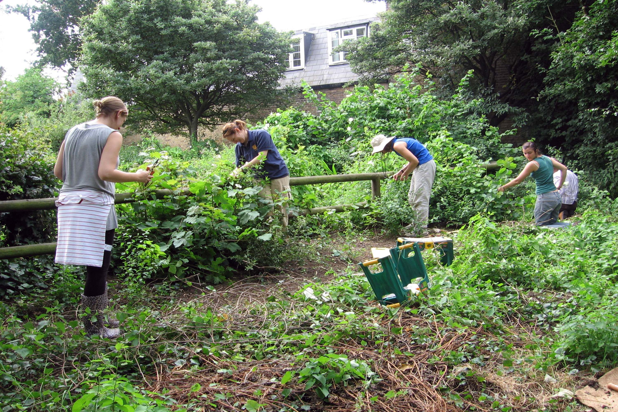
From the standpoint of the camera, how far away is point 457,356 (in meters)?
2.88

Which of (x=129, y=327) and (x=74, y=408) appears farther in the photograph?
(x=129, y=327)

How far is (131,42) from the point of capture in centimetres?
1848

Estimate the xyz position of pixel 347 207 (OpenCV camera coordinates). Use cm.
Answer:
(57, 3, 671)

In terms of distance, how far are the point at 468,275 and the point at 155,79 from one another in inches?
667

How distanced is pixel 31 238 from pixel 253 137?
261cm

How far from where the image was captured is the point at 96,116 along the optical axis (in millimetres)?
3180

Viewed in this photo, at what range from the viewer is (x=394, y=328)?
10.5 feet

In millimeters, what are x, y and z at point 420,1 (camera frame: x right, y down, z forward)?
(3734, -6850, 15062)

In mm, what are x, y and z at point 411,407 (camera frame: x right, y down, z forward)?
(550, 1085, 2418)

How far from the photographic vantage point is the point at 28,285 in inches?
158

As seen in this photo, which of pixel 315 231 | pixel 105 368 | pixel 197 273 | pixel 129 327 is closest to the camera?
pixel 105 368

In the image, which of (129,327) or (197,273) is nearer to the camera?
(129,327)

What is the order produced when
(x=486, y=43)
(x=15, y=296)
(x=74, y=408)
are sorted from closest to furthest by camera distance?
(x=74, y=408)
(x=15, y=296)
(x=486, y=43)

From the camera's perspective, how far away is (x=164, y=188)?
4.66 m

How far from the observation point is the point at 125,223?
4465mm

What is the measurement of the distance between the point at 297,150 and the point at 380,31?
8437mm

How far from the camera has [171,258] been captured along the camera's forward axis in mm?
4504

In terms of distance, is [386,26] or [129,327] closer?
[129,327]

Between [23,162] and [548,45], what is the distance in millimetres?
15103

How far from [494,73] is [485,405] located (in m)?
15.4

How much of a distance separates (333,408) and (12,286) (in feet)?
10.4

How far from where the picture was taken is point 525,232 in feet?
20.1
